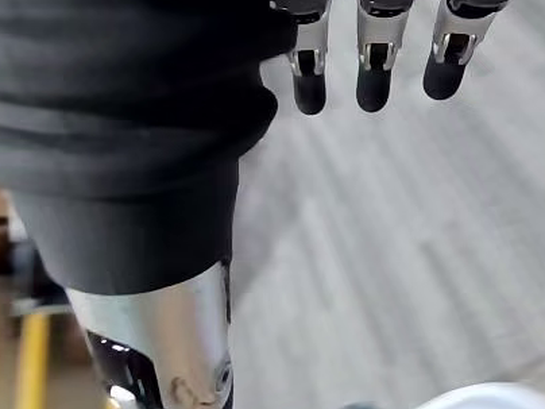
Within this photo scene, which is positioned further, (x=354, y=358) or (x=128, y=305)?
(x=354, y=358)

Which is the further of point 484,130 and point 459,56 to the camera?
point 484,130

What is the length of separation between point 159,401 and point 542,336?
23.04 inches

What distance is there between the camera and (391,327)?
2.336 feet

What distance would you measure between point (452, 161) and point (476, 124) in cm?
6.7

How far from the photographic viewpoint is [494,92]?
0.600 metres

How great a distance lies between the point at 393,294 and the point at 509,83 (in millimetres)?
392

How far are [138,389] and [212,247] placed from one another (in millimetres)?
43

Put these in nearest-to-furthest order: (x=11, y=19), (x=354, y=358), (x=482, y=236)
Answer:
(x=11, y=19) < (x=482, y=236) < (x=354, y=358)

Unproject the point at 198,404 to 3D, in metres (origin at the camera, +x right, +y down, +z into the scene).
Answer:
(-0.018, 0.049, 0.105)

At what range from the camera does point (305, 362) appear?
0.875 meters

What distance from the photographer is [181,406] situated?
0.338 feet

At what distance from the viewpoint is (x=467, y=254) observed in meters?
0.611

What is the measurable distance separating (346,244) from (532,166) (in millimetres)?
369

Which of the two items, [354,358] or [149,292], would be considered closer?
[149,292]

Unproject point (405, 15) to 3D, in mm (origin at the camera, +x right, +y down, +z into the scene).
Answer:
(47, -68, 142)

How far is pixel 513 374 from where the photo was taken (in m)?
0.545

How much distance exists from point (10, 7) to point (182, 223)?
34 mm

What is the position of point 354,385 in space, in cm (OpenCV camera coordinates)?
(15.4, 34.0, 76.8)

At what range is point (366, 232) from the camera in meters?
0.776

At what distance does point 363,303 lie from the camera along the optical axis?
76.7 centimetres

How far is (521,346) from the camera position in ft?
1.770

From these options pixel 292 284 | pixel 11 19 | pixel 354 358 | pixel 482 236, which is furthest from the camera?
pixel 292 284
